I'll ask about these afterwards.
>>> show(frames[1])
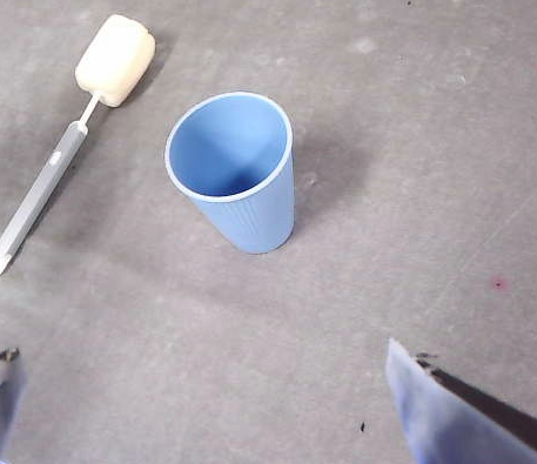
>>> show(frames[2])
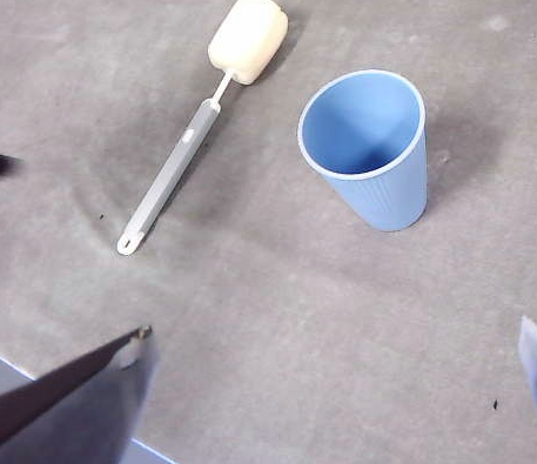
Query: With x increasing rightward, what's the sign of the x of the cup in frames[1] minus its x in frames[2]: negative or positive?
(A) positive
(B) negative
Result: B
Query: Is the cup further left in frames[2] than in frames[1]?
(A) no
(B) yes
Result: A
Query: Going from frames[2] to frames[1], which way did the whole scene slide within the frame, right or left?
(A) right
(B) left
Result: B
